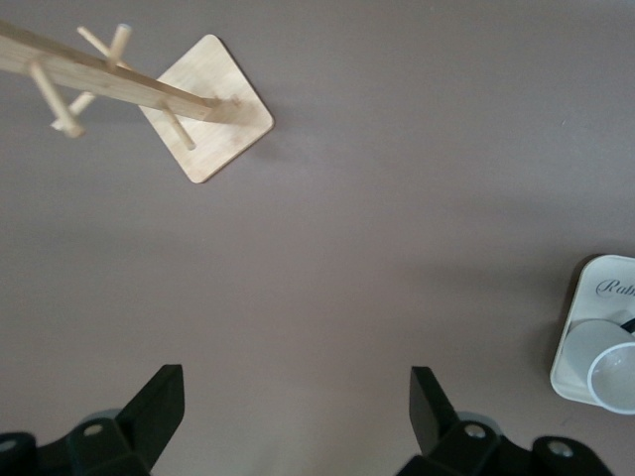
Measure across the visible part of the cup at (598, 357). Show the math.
True size ~ 11.4 cm
Opposite edges: (598, 319), (598, 404)
Size in pixels = 404 - 319 = 85 px
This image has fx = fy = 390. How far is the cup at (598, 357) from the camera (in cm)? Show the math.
Depth = focal length * true size / size in pixels = 390 * 11.4 / 85 = 52.3 cm
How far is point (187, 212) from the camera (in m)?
0.623
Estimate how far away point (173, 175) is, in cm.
61.5
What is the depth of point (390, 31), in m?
0.525
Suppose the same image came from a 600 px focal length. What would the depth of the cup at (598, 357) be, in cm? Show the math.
Depth = focal length * true size / size in pixels = 600 * 11.4 / 85 = 80.5 cm
